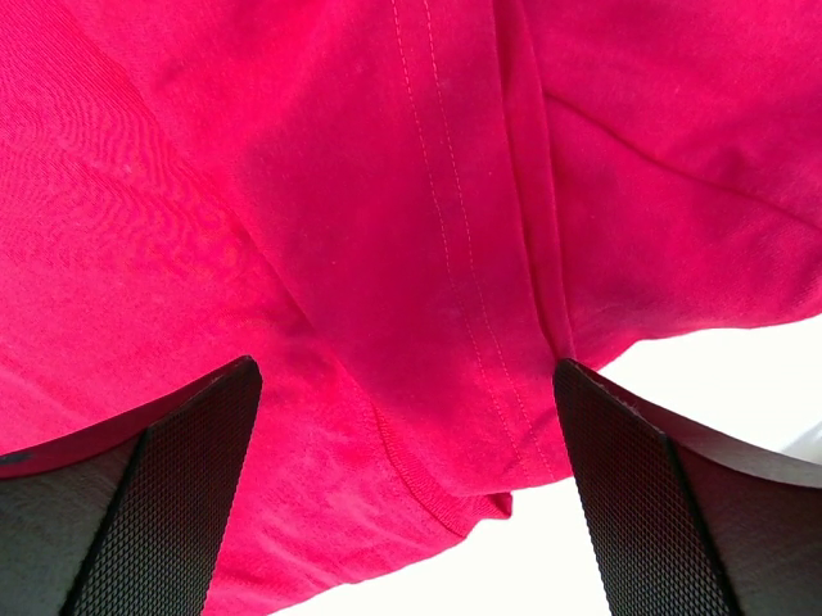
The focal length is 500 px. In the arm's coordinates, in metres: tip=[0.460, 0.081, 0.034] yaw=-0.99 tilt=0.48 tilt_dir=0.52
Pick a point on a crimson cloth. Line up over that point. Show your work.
Crimson cloth: at (406, 202)
Where the gripper would land: (403, 362)
Error right in the image ≈ 0.002 m
Error up in the image ≈ 0.048 m
Image right, in the arm's axes = (cos(yaw), sin(yaw)) = (cos(-0.99), sin(-0.99)) = (0.549, -0.836)
Image up, in the arm's axes = (-sin(yaw), cos(yaw)) = (0.836, 0.549)
Move = error right × image right + error up × image up = 0.002 × (0.549, -0.836) + 0.048 × (0.836, 0.549) = (0.041, 0.025) m
Goal = tip + move = (0.460, 0.081) + (0.041, 0.025) = (0.501, 0.106) m
Length of the move = √(0.041² + 0.025²) = 0.048 m
Lined up before the move (within 0.02 m)? 0.048 ≥ 0.02, so no
